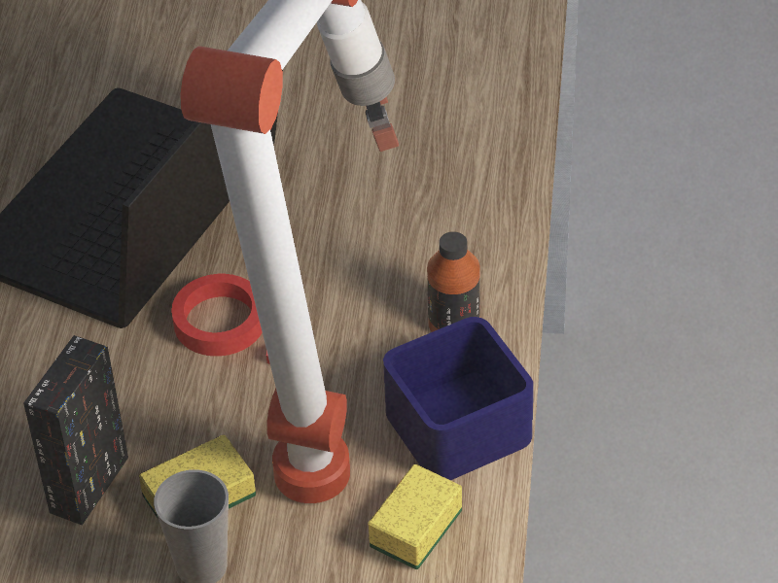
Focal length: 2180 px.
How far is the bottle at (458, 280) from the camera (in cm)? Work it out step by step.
True size: about 5.7 cm
Edge pixels: (427, 282), (479, 280)
Apparent size = sqrt((479 - 427)^2 + (282 - 280)^2) = 52 px
Depth = focal length * true size / apparent size = 2180 * 5.7 / 52 = 239.0 cm
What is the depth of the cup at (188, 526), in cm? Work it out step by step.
True size: about 6.4 cm
Edge pixels: (161, 526), (227, 526)
Apparent size = 227 - 161 = 66 px
Depth = focal length * true size / apparent size = 2180 * 6.4 / 66 = 211.4 cm
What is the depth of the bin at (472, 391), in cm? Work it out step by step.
True size: about 15.6 cm
Edge pixels: (393, 427), (524, 369)
Apparent size = sqrt((524 - 393)^2 + (427 - 369)^2) = 143 px
Depth = focal length * true size / apparent size = 2180 * 15.6 / 143 = 237.8 cm
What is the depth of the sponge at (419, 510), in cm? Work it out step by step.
True size: about 9.8 cm
Edge pixels: (386, 554), (444, 477)
Apparent size = sqrt((444 - 386)^2 + (554 - 477)^2) = 96 px
Depth = focal length * true size / apparent size = 2180 * 9.8 / 96 = 222.5 cm
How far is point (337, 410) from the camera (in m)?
2.195
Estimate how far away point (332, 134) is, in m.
2.641
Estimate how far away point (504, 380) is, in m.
2.310
